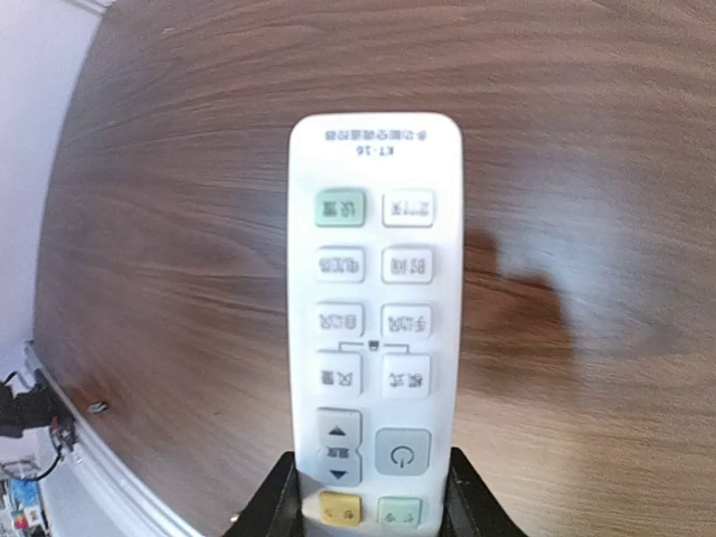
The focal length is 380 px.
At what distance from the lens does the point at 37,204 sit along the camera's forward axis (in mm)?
526

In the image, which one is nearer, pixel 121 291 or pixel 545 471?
pixel 545 471

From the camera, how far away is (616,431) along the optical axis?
0.151m

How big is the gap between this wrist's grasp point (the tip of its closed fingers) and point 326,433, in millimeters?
29

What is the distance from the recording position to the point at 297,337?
7.4 centimetres

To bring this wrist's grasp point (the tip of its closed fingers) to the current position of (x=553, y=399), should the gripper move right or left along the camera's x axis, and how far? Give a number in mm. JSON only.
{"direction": "right", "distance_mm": 95}

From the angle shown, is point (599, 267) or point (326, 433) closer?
point (326, 433)

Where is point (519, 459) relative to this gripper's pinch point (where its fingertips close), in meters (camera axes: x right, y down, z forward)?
(0.081, 0.048, 0.081)

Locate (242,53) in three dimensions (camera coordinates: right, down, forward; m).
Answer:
(-0.108, -0.189, 0.289)

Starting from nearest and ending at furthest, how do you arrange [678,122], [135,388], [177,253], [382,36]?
[678,122], [382,36], [177,253], [135,388]

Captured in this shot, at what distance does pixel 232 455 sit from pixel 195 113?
300mm

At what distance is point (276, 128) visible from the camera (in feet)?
0.856

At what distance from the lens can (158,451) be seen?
0.311 metres

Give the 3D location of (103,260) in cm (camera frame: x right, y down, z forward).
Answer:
(-30.6, -0.7, 37.5)

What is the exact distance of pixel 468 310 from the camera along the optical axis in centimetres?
19.3

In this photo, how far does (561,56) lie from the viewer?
174 millimetres

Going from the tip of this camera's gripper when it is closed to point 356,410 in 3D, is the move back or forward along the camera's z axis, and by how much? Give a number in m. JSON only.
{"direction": "back", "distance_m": 0.020}

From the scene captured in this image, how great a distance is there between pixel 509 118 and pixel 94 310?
18.64 inches

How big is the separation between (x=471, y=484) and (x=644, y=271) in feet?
0.496

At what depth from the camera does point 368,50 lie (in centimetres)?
23.0

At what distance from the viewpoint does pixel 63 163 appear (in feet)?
1.615

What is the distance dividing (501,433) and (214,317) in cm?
21.7

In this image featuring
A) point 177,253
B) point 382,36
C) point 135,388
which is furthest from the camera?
point 135,388

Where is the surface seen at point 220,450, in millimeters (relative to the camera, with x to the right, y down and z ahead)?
(-116, 149, 269)

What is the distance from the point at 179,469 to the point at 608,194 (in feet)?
1.305

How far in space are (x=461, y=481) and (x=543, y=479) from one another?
142 mm

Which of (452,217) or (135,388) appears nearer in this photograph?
(452,217)
